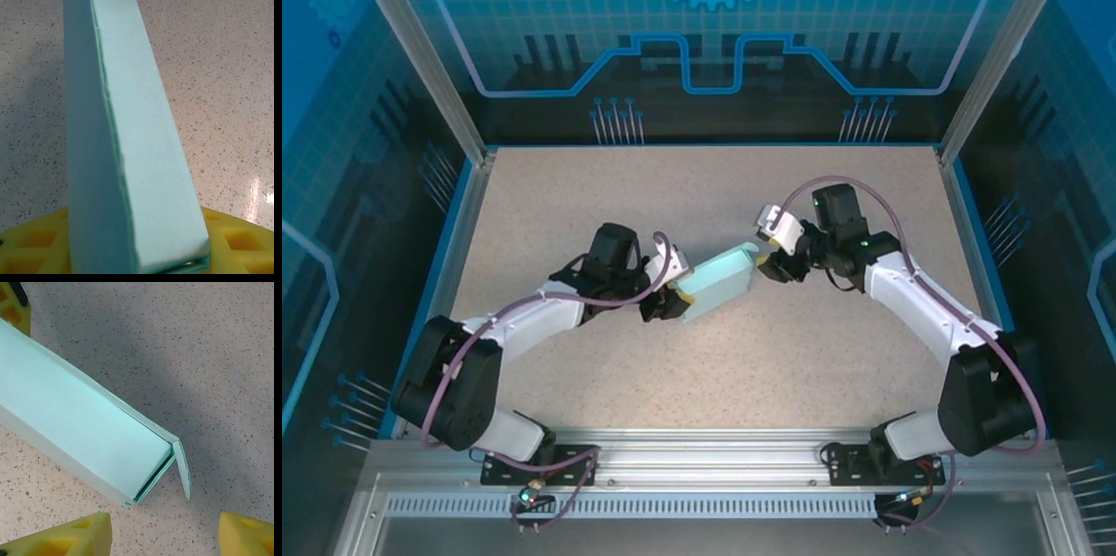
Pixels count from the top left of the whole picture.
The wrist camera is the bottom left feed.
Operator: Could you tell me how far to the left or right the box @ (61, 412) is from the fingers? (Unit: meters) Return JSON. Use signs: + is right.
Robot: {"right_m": -0.057}
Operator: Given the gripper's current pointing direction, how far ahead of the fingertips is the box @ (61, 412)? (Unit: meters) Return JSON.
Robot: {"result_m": 0.057}
